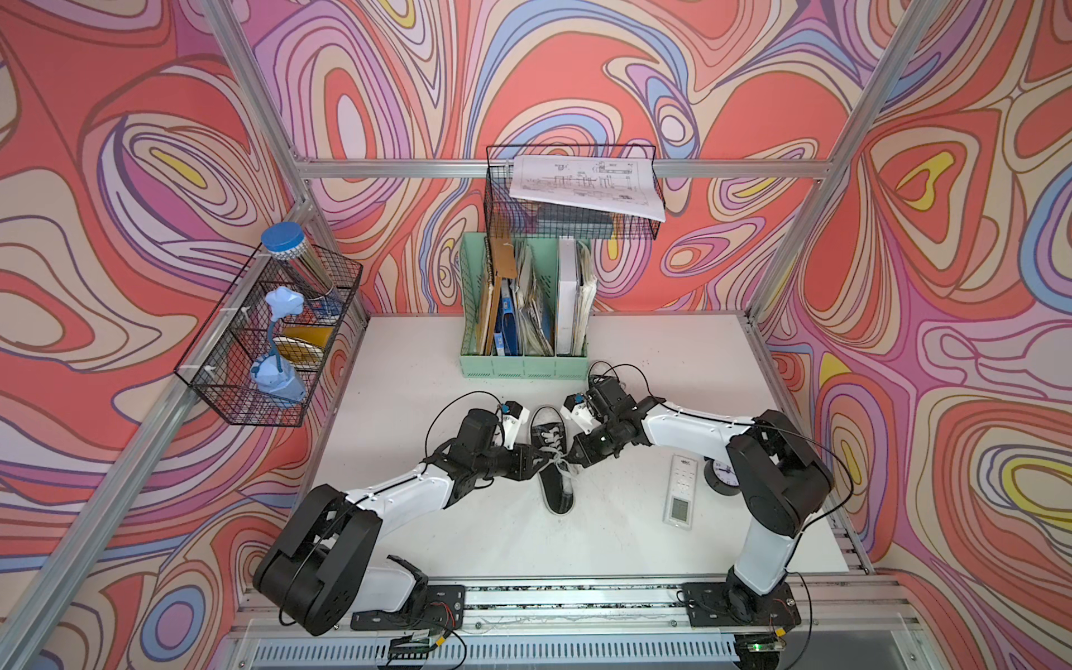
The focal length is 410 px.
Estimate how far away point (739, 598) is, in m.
0.652
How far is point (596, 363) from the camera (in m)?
1.070
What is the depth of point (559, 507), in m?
0.829
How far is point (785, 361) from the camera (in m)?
1.125
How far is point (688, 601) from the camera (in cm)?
75.0
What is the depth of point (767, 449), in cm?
54.3
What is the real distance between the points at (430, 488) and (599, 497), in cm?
43.1
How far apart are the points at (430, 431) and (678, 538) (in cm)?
54.1
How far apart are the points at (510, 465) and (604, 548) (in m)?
0.266
